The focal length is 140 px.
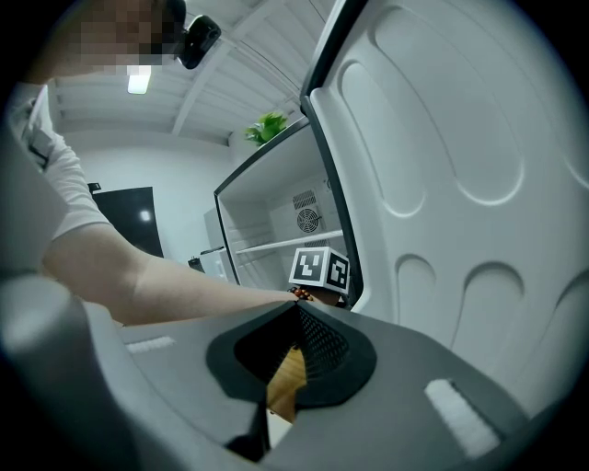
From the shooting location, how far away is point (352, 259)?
0.526 ft

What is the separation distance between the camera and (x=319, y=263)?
21.7cm

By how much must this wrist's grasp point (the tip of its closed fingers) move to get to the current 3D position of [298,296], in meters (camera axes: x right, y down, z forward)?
(0.008, 0.052, 0.109)

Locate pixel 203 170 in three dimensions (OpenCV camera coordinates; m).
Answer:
(-1.393, -0.918, 1.726)

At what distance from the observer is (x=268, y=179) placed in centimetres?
38.8

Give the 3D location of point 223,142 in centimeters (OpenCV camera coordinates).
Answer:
(-133.6, -161.5, 204.6)

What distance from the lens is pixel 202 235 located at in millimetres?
1594

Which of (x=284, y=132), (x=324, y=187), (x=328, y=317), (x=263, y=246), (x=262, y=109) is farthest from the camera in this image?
(x=262, y=109)

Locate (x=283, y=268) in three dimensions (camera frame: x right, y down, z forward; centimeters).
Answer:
(-6.1, 15.2, 58.3)

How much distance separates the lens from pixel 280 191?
0.519 m

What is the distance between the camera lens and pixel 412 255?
0.106 m

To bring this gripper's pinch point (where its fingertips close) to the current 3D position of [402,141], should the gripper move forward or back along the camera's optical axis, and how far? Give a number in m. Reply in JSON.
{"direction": "back", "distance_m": 0.019}

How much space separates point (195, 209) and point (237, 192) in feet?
5.413

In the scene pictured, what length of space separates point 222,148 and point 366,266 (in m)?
2.780

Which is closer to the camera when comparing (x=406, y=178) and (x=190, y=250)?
(x=406, y=178)

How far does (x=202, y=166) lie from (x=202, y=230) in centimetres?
96.6

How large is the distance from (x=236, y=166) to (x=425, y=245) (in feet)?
8.402

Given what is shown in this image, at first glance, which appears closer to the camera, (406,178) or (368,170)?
(406,178)

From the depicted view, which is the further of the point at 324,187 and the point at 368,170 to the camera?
the point at 324,187

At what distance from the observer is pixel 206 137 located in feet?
5.885

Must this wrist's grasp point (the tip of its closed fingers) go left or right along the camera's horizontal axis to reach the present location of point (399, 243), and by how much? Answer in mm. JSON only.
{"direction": "right", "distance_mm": 103}

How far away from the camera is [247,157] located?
2.204m

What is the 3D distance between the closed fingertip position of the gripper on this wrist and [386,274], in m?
0.099

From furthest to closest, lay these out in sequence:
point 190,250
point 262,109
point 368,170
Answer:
1. point 262,109
2. point 190,250
3. point 368,170

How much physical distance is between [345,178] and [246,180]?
302 mm

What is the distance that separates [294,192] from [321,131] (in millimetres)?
352

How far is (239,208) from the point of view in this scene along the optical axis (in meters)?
0.465
